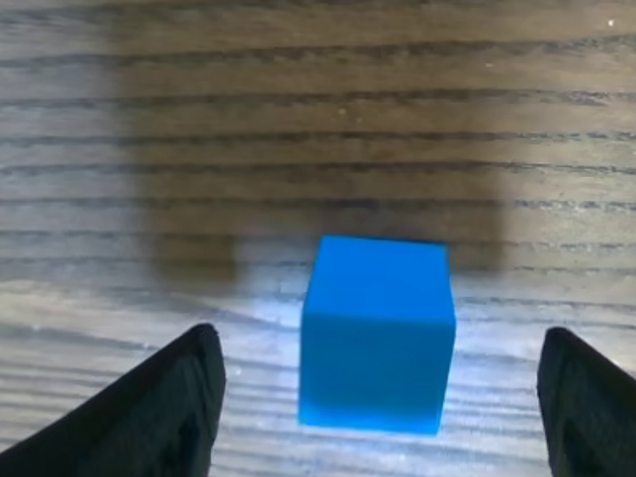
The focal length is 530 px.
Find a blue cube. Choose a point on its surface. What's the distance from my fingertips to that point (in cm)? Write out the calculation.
Where the fingertips would meet: pixel (383, 353), depth: about 9.9 cm
Blue cube: pixel (377, 331), depth: about 9.1 cm
Forward = object depth - fingertip depth = 9.1 - 9.9 = -0.8 cm
Right of the fingertips: about -0.1 cm
Down from the fingertips: about -0.6 cm
Distance = sqrt(forward^2 + right^2 + down^2) = sqrt((-0.8)^2 + (-0.1)^2 + (-0.6)^2) = 1.0 cm
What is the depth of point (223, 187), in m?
0.11
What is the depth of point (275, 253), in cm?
11.6
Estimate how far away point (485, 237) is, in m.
0.12
